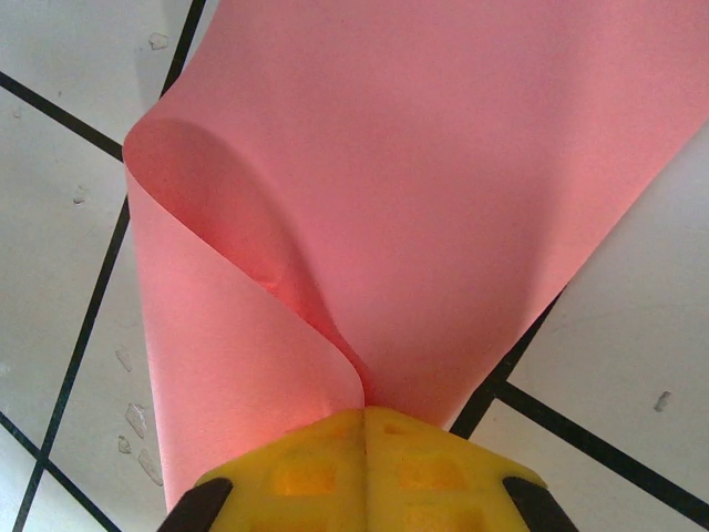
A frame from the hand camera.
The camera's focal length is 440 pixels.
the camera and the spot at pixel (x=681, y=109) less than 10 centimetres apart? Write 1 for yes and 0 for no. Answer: 1
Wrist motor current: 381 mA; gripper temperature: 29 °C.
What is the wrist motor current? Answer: The wrist motor current is 381 mA.
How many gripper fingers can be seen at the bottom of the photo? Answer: Two
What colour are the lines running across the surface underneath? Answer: Black
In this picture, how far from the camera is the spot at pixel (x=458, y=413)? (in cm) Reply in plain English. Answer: Measured from the camera, the spot at pixel (x=458, y=413) is 9 centimetres away.
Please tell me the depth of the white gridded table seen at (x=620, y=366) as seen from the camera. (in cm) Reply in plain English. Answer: The estimated depth of the white gridded table seen at (x=620, y=366) from the camera is 8 centimetres.
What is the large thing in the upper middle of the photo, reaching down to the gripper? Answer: A curled pink sheet, likely paper
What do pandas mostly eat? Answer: Bamboo
